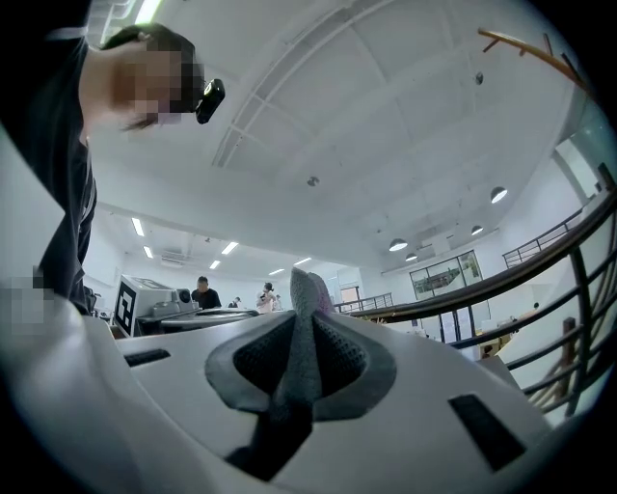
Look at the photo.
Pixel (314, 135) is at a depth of 2.2 m.
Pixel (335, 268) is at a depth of 6.0 m.
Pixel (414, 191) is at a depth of 3.5 m.
